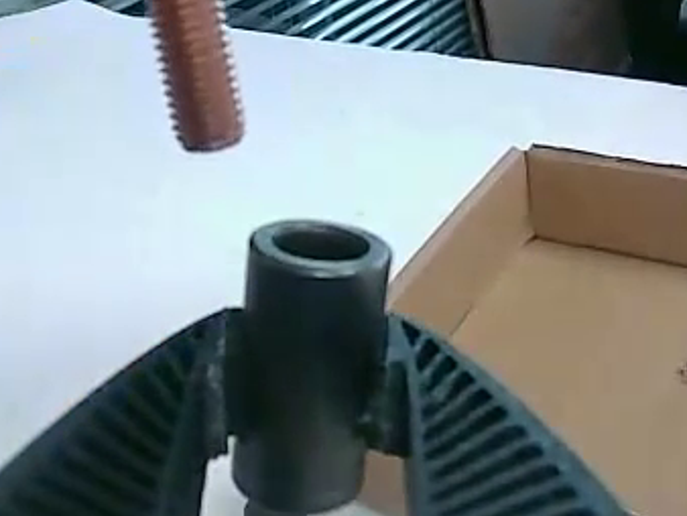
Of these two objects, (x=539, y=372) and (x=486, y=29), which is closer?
(x=539, y=372)

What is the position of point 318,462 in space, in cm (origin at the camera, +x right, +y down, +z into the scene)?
(-0.4, 2.9, 13.1)

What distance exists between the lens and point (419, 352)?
124mm

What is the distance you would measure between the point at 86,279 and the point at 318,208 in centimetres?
11.1

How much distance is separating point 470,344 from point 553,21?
109.7 centimetres

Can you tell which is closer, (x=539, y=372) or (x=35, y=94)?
(x=539, y=372)

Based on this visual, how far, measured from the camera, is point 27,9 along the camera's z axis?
0.820 m

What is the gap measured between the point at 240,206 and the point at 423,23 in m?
0.826

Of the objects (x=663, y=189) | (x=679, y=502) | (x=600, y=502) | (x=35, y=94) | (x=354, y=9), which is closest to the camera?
(x=600, y=502)

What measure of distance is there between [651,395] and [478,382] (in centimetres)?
20.3

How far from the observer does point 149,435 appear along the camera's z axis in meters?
0.105

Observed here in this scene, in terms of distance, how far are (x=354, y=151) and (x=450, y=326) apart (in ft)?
0.591

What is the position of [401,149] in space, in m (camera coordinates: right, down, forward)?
(0.030, -0.057, 0.477)

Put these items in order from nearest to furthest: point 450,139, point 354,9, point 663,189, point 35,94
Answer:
point 663,189
point 450,139
point 35,94
point 354,9

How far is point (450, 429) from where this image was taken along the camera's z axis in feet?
0.353

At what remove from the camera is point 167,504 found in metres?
0.095

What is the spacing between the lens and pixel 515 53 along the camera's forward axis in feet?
4.123

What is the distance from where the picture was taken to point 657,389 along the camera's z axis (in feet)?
0.985

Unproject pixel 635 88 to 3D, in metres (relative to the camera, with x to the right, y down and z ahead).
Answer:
(0.159, -0.093, 0.495)

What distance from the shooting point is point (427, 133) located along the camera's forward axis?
48.6 centimetres

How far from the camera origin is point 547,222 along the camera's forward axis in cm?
36.3

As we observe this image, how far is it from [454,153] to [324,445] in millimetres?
349
